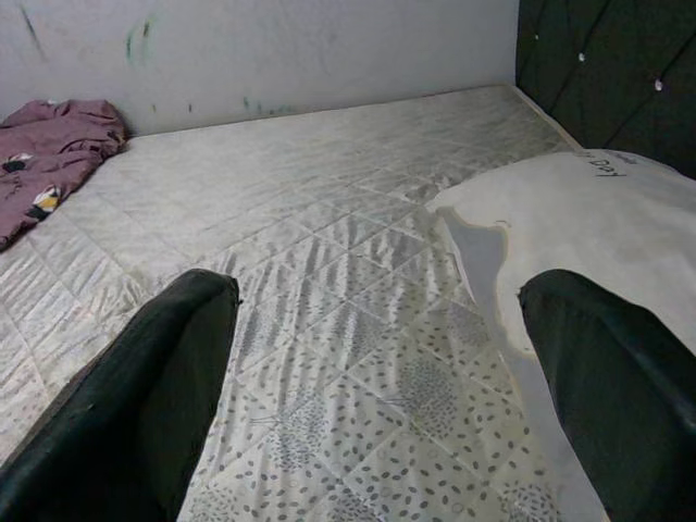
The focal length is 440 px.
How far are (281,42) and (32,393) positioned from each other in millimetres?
1112

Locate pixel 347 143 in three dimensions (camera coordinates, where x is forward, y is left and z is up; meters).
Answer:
(1.154, 0.003, 0.294)

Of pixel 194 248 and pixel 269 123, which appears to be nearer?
pixel 194 248

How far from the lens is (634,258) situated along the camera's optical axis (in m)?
0.400

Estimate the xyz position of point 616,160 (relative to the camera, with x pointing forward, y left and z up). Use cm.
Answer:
(56.0, -33.9, 12.1)

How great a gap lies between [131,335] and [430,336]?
536mm

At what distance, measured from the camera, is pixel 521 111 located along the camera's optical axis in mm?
1142

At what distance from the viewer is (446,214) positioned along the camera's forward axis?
0.649 m

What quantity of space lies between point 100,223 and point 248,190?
0.336 m

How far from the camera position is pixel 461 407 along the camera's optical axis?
1.597 ft

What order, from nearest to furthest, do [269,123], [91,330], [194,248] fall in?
1. [91,330]
2. [194,248]
3. [269,123]

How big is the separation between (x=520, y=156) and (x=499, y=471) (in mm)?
704

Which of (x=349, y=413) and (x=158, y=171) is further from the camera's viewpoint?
(x=158, y=171)

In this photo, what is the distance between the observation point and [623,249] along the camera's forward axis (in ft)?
1.351

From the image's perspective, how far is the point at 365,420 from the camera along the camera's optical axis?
0.488 metres

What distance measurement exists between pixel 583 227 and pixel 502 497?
0.898 feet

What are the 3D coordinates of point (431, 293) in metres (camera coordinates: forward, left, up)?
(0.644, -0.120, -0.054)

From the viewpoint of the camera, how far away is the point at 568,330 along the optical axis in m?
0.086

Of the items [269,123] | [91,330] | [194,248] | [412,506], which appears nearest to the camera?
[412,506]

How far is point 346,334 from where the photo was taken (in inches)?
23.59

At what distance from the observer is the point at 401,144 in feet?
3.589

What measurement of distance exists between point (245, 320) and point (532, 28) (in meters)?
1.039

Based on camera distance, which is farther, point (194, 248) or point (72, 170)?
point (72, 170)
